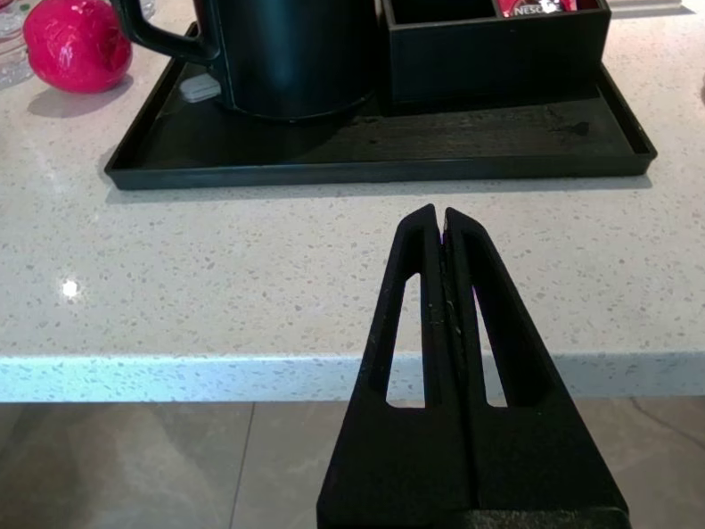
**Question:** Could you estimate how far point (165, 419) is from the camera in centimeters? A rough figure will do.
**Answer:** 123 cm

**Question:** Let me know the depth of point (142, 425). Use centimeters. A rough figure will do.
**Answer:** 123 cm

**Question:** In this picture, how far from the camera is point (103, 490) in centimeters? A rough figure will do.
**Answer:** 115 cm

